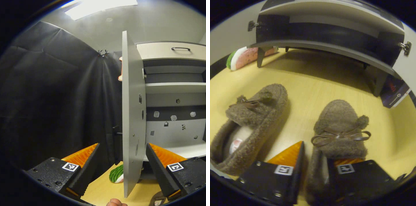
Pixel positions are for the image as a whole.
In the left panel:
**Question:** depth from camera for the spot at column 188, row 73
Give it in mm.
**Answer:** roughly 420 mm

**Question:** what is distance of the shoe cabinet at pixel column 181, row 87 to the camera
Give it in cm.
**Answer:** roughly 34.1 cm

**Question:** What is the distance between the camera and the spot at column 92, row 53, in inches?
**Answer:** roughly 30.2 in

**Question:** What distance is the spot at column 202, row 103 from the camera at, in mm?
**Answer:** roughly 355 mm

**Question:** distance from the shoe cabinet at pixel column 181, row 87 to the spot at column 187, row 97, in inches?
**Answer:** roughly 8.1 in

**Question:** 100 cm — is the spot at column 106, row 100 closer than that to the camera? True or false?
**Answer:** true

